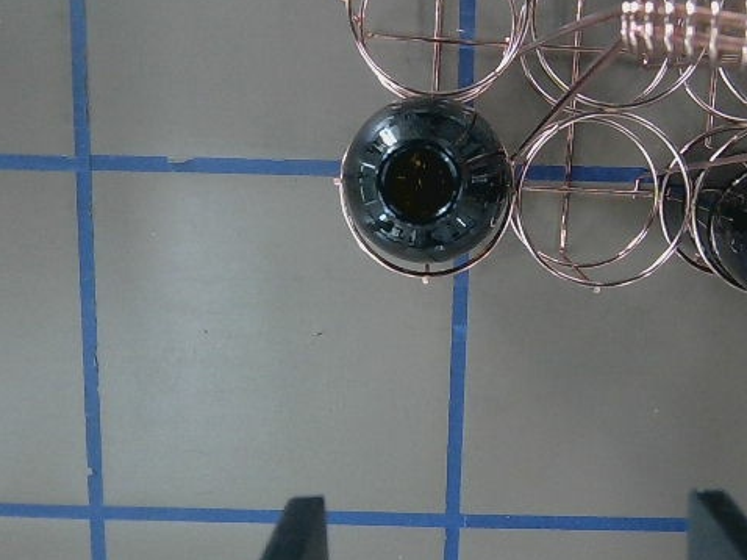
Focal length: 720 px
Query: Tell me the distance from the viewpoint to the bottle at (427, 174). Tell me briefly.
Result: The bottle at (427, 174) lies at roughly 0.211 m from the camera.
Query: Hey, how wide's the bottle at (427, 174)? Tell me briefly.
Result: Width-wise, the bottle at (427, 174) comes in at 0.073 m.
